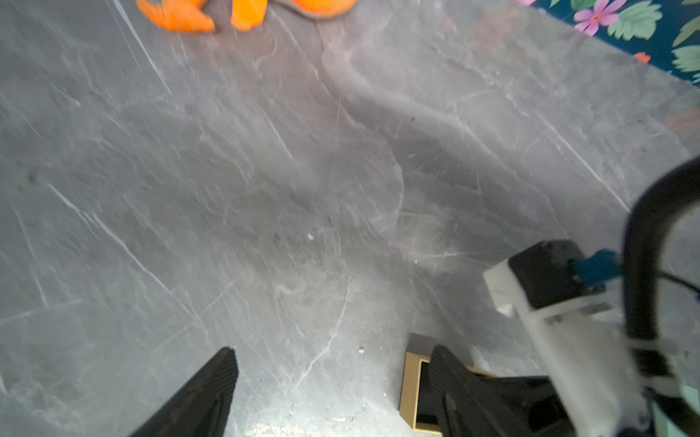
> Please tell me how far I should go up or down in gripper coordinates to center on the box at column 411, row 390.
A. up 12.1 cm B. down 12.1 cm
B
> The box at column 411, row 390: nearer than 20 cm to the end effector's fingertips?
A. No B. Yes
B
